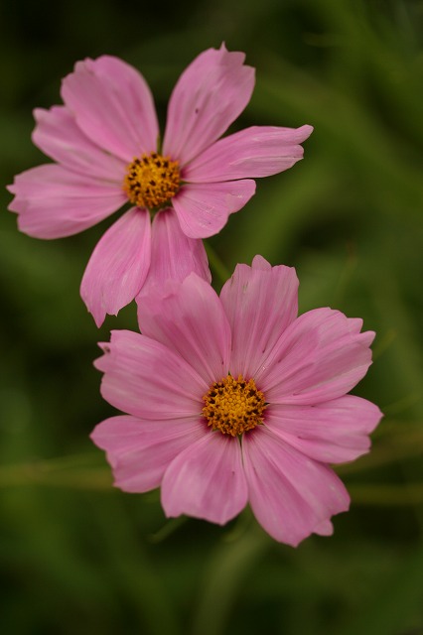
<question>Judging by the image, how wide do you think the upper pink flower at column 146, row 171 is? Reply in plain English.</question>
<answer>About 2.7 inches across.</answer>
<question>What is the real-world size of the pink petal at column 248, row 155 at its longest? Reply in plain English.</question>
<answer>Estimated 1.3 inches.</answer>
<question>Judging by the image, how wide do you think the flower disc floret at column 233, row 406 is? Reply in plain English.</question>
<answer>I'd put it at 0.6 inches.</answer>
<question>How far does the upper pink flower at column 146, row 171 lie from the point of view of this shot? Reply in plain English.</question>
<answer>Close to 11.7 inches.</answer>
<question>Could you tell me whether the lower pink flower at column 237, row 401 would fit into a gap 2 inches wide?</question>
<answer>no</answer>
